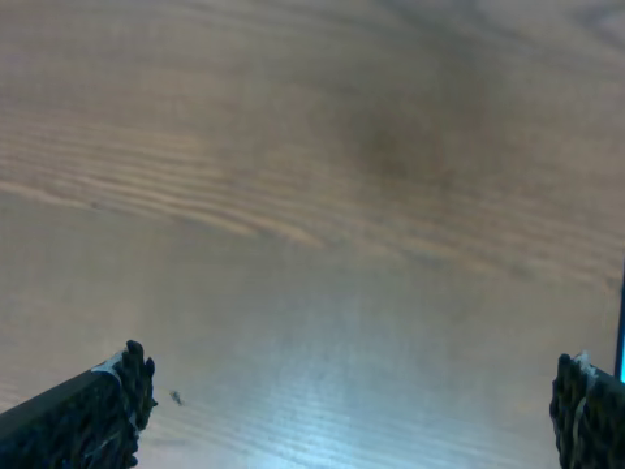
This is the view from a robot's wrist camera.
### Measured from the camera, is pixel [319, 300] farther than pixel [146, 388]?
yes

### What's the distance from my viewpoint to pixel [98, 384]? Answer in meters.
0.082

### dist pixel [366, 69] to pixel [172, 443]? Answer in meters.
0.368

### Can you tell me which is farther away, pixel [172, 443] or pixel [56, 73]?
pixel [56, 73]

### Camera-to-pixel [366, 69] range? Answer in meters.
0.389

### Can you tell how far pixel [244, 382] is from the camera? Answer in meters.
0.363

